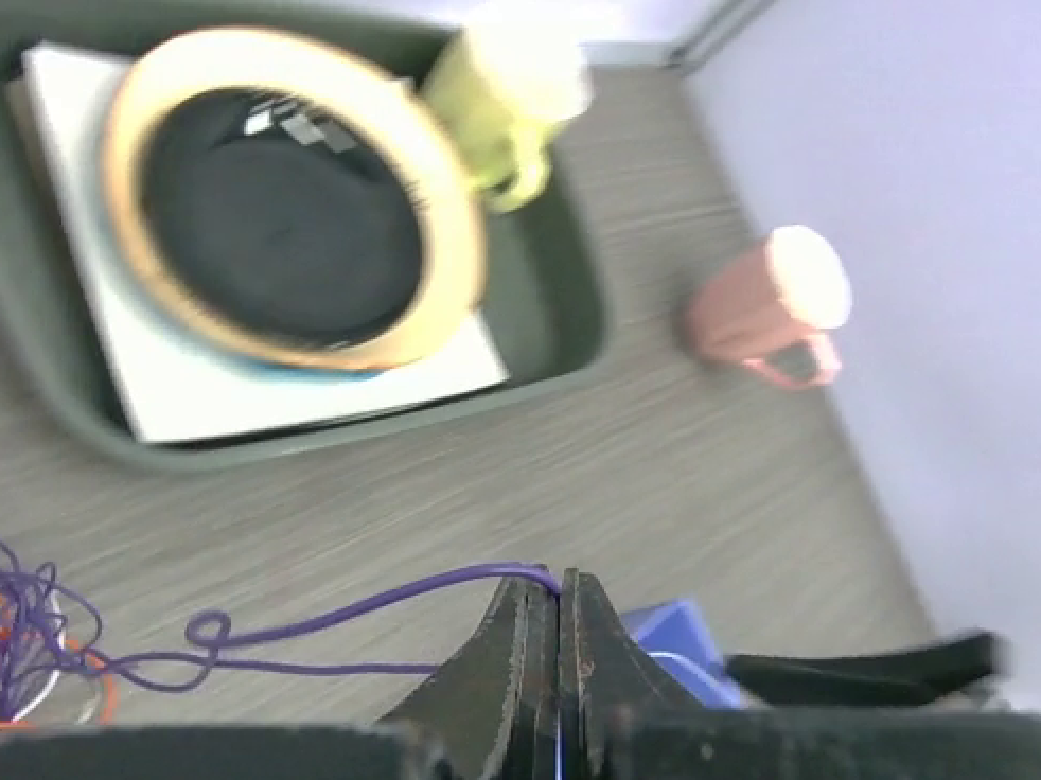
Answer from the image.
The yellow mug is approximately 10.1 cm in width.
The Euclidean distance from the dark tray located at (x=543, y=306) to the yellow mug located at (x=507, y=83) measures 15.1 cm.
